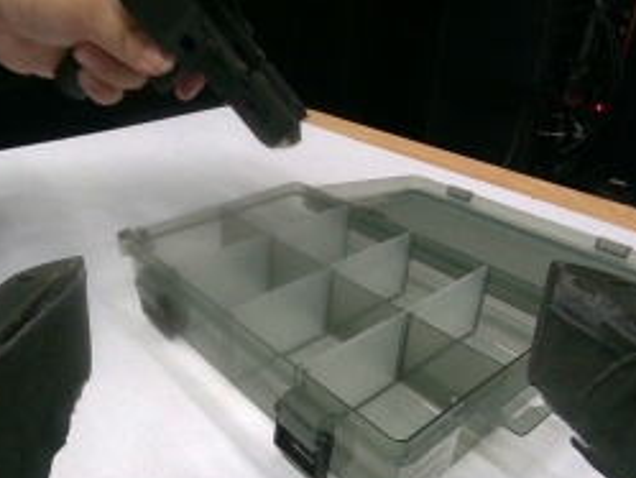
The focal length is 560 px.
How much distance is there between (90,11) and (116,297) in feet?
0.521

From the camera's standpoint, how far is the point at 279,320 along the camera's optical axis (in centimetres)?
27.0

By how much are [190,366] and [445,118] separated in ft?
4.826

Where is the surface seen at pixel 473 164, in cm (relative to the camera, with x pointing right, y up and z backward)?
(15.4, 7.4, -58.3)

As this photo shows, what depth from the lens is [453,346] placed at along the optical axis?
236 millimetres

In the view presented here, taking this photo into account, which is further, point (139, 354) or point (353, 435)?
point (139, 354)

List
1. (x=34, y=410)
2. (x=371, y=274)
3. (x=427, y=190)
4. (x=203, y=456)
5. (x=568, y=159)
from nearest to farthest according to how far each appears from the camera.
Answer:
(x=34, y=410) < (x=203, y=456) < (x=371, y=274) < (x=427, y=190) < (x=568, y=159)

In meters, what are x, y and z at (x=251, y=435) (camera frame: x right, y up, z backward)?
(-0.028, -0.084, -0.231)

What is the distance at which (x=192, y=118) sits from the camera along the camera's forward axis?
0.663 meters

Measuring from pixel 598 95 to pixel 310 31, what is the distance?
918 millimetres

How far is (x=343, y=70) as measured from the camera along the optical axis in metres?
1.456

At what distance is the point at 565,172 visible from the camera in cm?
183.6

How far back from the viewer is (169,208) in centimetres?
43.2

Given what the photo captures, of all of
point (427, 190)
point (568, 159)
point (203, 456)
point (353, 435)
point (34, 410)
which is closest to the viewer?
point (34, 410)

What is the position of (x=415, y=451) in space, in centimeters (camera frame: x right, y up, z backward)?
(3.1, -7.0, -18.4)

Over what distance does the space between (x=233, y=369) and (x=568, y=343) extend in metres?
0.182

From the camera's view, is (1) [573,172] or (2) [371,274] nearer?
(2) [371,274]

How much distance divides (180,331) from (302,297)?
67 millimetres

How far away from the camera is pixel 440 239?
39.7cm

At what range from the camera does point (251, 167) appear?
1.703ft

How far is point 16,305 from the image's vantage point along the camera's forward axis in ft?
0.230

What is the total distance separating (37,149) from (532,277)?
48.6 cm

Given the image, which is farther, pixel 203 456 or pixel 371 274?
pixel 371 274
